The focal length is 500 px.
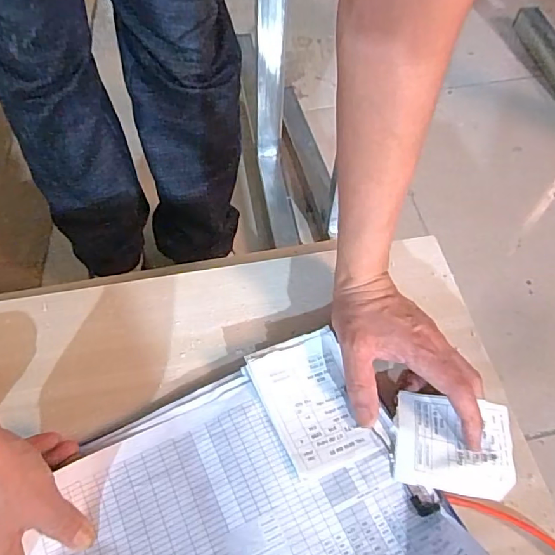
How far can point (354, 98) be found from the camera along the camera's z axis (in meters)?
0.348

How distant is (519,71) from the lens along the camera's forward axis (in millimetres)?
1266

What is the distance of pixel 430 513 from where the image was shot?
373mm

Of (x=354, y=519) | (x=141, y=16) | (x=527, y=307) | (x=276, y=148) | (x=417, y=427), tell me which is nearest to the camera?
(x=354, y=519)

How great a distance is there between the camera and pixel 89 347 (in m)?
0.455

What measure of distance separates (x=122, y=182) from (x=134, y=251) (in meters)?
0.115

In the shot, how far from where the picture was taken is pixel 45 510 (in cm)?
30.8

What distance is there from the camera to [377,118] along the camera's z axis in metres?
0.345

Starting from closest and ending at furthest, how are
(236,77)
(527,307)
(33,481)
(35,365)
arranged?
(33,481) → (35,365) → (236,77) → (527,307)

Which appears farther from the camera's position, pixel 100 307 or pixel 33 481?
pixel 100 307

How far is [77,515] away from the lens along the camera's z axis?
34.9 cm

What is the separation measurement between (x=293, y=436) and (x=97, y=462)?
0.158 meters

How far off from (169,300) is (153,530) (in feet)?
0.693

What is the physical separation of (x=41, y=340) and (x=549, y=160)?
1.113 metres

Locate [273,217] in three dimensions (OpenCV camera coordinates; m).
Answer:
(-0.010, -0.114, 0.952)

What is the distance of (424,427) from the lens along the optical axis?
40.7 centimetres

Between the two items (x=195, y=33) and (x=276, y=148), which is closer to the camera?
(x=195, y=33)

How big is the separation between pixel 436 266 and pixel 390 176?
176 millimetres

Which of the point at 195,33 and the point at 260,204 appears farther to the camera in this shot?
the point at 260,204

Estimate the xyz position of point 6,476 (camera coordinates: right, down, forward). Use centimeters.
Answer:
(-16.6, 12.1, 29.0)

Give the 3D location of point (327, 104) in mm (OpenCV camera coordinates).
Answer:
(117, -410, 1205)

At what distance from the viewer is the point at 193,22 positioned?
22.47 inches

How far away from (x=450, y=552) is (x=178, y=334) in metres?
0.285
